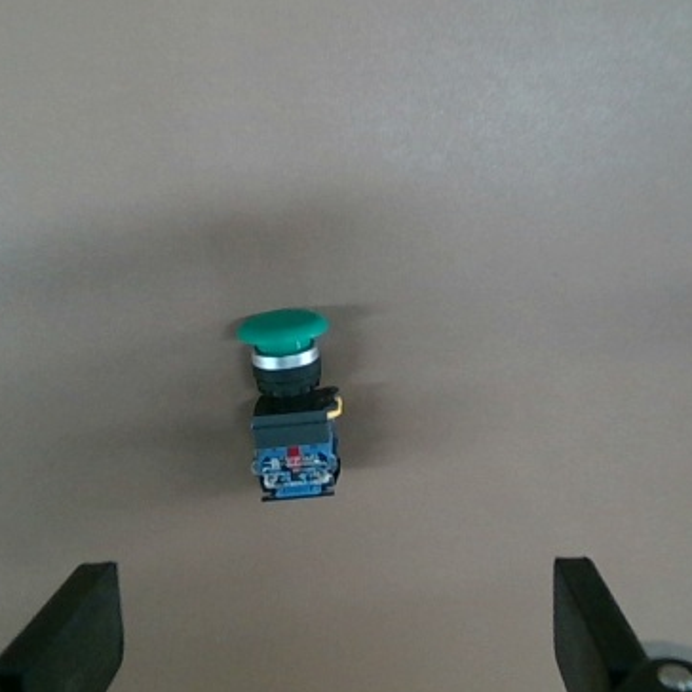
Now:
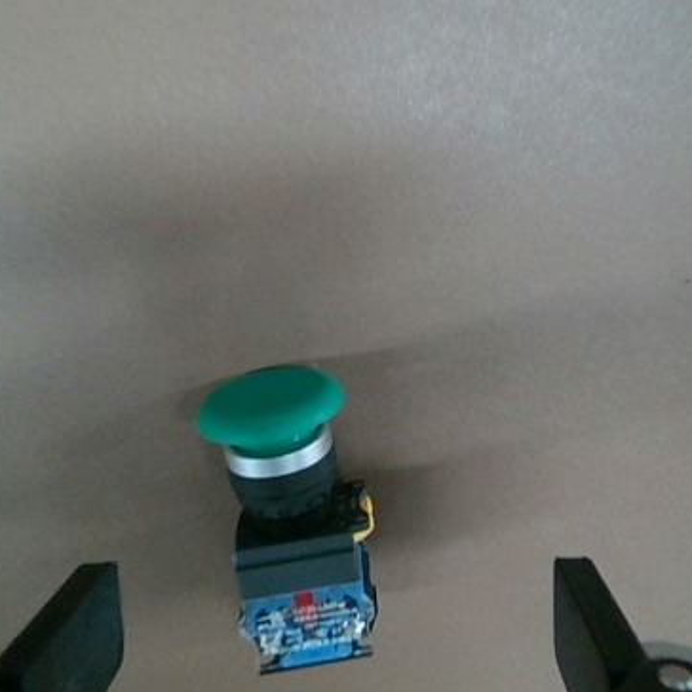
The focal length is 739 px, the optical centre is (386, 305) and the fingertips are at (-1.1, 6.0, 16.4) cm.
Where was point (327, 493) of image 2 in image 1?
[313, 386]
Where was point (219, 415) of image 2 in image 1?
[248, 328]
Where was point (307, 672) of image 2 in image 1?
[293, 503]
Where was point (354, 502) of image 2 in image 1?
[330, 397]
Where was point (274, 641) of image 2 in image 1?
[272, 479]
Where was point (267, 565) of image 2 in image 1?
[272, 427]
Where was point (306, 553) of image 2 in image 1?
[297, 422]
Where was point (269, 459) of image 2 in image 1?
[278, 357]
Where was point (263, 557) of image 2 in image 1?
[270, 422]
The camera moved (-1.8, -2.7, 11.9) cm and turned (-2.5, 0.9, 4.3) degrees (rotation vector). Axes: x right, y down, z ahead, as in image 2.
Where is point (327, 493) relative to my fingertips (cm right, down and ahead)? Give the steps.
Match in image 1: (313, 386)
Lens distortion: small
Corrected for the turn = (313, 386) rotated by (2.5, -0.9, -4.3) degrees = (307, 359)
Shift in y = 359 - 493 = -134 px
Pixels from centre = 359 - 305 = 54 px
Depth = (focal length · move down - pixels from centre · move ahead) / shift = (739 · (-2.7) - 54 · 11.9) / (-134) = (-1995.3 - 642.6) / (-134) = -2637.9 / (-134) = 19.7 cm
Right of the camera = (x - centre x) · depth / focal length = (327 - 386) · 19.7 / 739 = -1.6 cm
Down from the camera = (y - centre y) · depth / focal length = (493 - 305) · 19.7 / 739 = 5.0 cm
Offset = (right, down, depth) - fingertips = (-1.6, 5.0, 19.7) - (-1.1, 6.0, 16.4) = (-0.5, -1.0, 3.3) cm
Between the fingers? no
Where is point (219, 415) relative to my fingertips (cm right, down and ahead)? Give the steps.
Match in image 1: (248, 328)
Lens distortion: small
Corrected for the turn = (248, 328) rotated by (2.5, -0.9, -4.3) degrees = (237, 307)
Shift in y = 307 - 415 = -108 px
Pixels from centre = 307 - 305 = 2 px
Depth = (focal length · move down - pixels from centre · move ahead) / shift = (739 · (-2.7) - 2 · 11.9) / (-108) = (-1995.3 - 23.8) / (-108) = -2019.1 / (-108) = 18.7 cm
Right of the camera = (x - centre x) · depth / focal length = (219 - 386) · 18.7 / 739 = -4.2 cm
Down from the camera = (y - centre y) · depth / focal length = (415 - 305) · 18.7 / 739 = 2.8 cm
Offset = (right, down, depth) - fingertips = (-4.2, 2.8, 18.7) - (-1.1, 6.0, 16.4) = (-3.1, -3.2, 2.3) cm
Between the fingers? no
